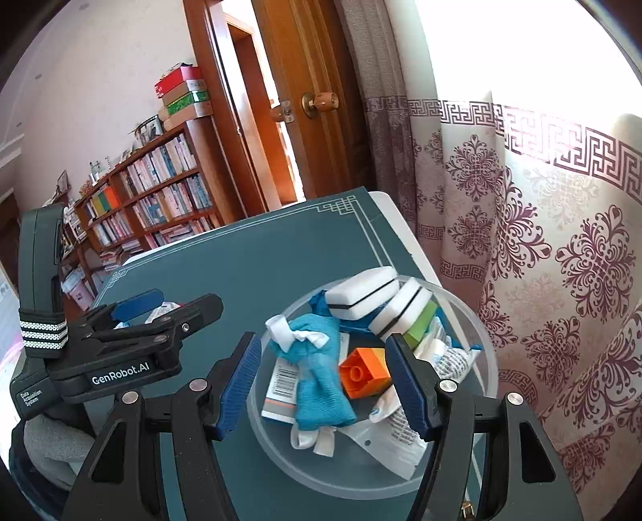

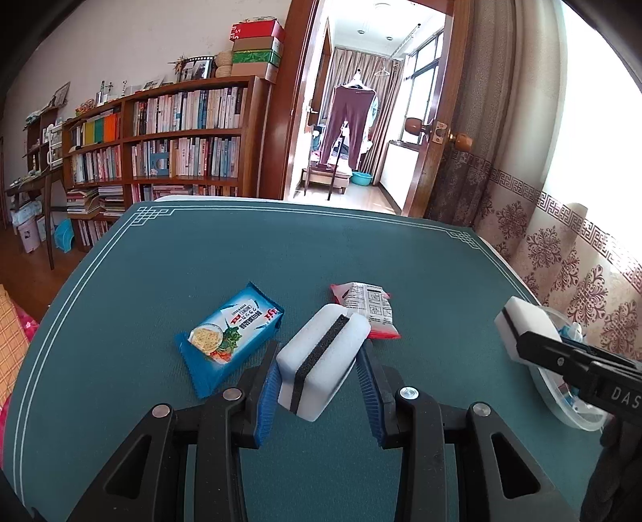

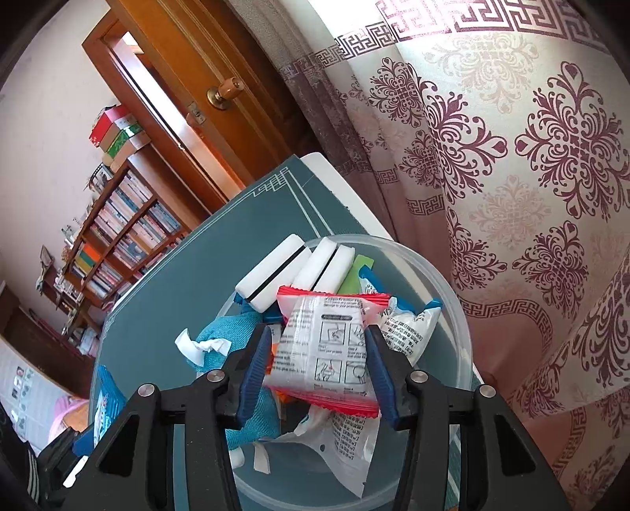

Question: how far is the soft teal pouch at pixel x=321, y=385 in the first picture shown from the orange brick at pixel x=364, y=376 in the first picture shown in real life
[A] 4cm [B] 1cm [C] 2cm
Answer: [A] 4cm

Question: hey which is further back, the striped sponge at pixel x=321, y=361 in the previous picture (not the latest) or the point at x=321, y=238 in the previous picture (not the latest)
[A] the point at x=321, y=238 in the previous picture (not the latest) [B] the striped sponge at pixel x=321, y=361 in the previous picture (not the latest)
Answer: [A] the point at x=321, y=238 in the previous picture (not the latest)

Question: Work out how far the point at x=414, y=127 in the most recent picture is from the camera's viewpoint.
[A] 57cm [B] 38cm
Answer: [B] 38cm

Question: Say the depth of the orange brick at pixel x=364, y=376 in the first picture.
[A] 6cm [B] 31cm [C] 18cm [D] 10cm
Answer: [C] 18cm

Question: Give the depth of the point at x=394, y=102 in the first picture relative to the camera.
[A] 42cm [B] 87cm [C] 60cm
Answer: [C] 60cm

